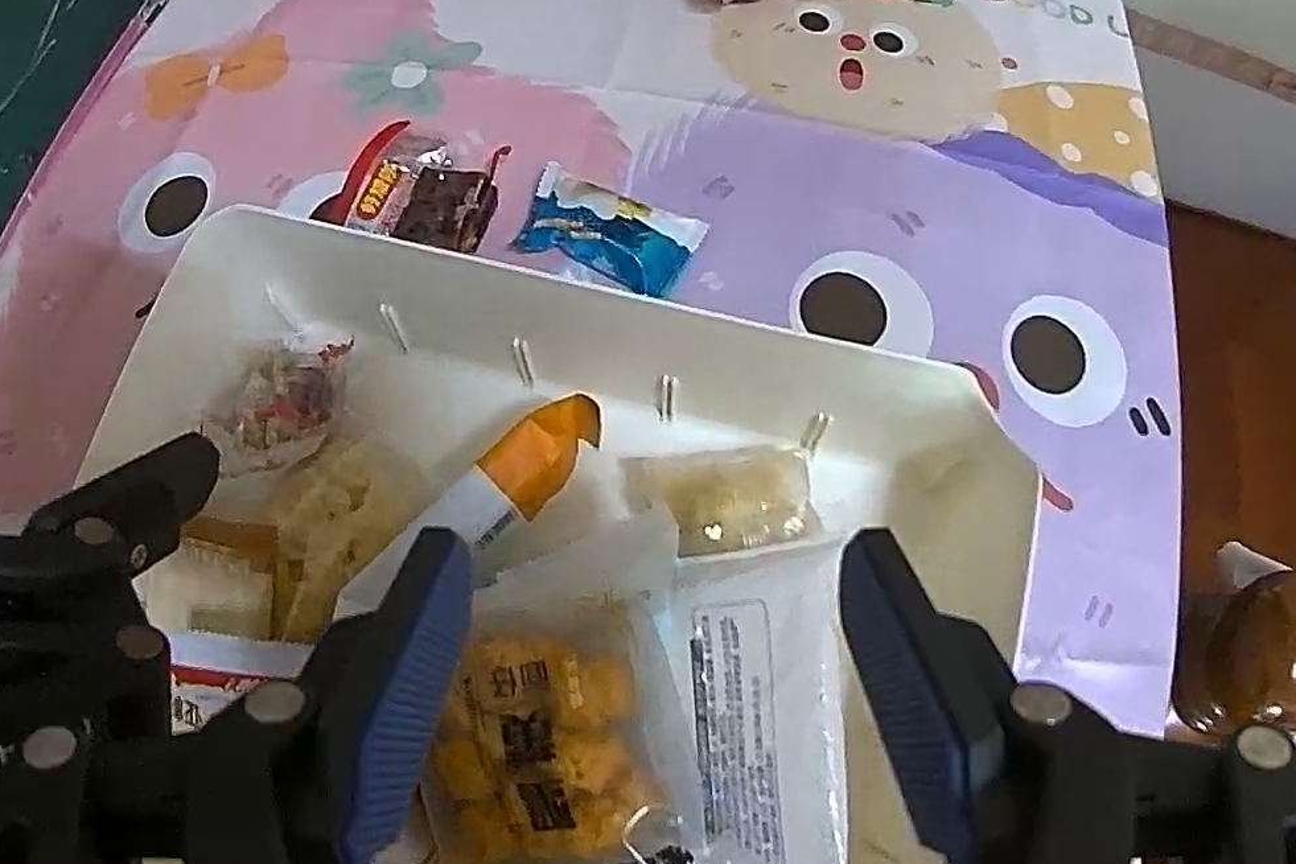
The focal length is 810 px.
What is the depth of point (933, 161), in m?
0.394
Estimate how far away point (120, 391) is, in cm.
24.6
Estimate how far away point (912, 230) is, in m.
0.374
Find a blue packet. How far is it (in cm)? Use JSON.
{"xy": [618, 238], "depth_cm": 34.8}
